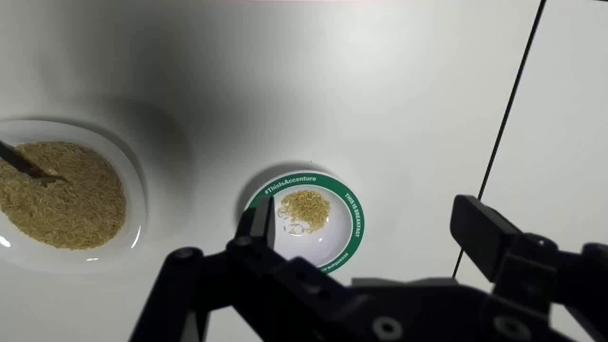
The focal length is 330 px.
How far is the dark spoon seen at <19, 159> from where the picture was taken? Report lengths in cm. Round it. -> Maybe 40 cm.
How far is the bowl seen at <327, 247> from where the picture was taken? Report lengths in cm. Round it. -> Maybe 47 cm.
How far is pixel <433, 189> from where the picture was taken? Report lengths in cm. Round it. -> Maybe 48 cm.
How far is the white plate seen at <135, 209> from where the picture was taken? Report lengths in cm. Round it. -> Maybe 44 cm.
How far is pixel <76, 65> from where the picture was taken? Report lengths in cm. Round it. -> Maybe 38 cm.
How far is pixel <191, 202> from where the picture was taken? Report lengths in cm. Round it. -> Maybe 46 cm.
